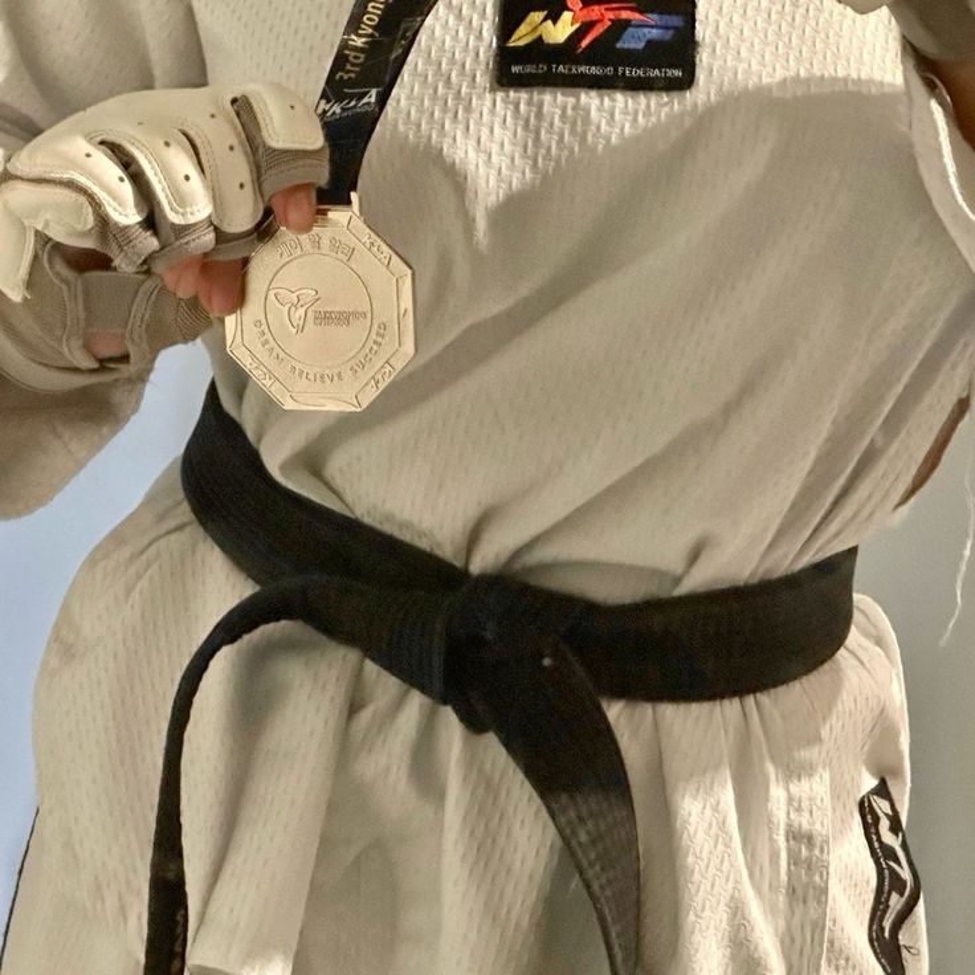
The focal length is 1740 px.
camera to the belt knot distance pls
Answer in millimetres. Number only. 627
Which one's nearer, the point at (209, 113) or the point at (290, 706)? point at (209, 113)
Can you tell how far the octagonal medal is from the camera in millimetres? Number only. 578
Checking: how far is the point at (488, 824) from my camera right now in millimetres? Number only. 631
